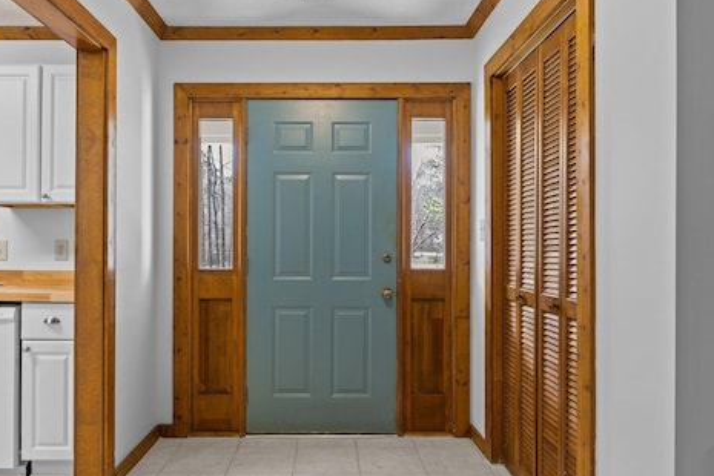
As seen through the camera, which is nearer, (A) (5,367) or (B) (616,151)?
(B) (616,151)

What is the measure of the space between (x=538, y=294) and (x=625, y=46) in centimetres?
126

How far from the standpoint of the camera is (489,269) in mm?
3649

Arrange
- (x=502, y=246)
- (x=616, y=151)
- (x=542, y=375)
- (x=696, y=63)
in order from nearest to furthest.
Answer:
(x=696, y=63), (x=616, y=151), (x=542, y=375), (x=502, y=246)

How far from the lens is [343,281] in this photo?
4112 millimetres

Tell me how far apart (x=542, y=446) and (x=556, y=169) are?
121cm

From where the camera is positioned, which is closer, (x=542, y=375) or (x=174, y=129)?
(x=542, y=375)

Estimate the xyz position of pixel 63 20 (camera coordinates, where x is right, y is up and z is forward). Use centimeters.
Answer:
(-123, 91, 265)

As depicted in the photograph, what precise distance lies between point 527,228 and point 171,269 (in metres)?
2.19

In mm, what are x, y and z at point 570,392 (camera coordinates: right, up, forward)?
(825, -599, 2546)

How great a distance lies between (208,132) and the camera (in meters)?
4.12

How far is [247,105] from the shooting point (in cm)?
411

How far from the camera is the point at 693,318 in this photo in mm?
1666

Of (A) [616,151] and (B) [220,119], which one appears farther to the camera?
(B) [220,119]

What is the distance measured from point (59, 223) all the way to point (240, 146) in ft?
3.97

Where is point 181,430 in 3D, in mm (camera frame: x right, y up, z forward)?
(-1106, -1216, 4007)

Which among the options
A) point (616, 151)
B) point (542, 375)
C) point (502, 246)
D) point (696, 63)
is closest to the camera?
point (696, 63)

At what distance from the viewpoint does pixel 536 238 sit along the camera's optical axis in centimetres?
295

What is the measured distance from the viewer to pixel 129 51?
346 centimetres

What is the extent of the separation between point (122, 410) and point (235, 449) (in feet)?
2.66

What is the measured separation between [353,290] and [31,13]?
2.37 m

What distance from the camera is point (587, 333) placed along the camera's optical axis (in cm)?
224

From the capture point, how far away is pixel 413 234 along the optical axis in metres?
4.17
